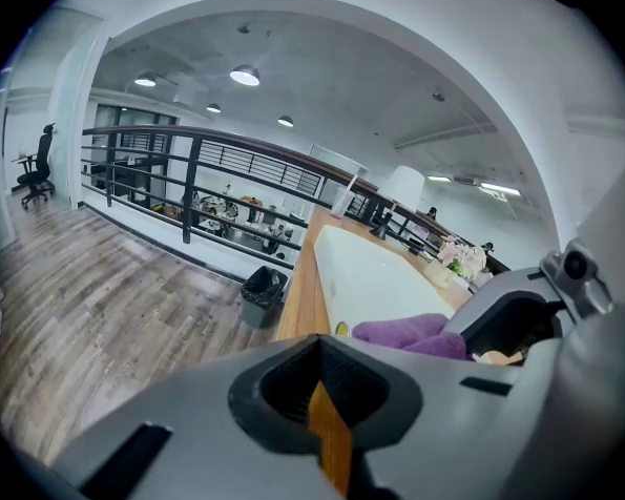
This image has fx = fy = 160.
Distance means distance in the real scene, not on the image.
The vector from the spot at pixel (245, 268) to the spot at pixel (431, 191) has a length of 7261 mm.
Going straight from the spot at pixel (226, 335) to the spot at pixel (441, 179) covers 6892 mm.
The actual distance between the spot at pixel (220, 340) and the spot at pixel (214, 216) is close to 857 mm.
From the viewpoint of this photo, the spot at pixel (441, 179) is 4389 mm away.
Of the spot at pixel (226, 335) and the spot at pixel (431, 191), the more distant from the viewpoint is the spot at pixel (431, 191).
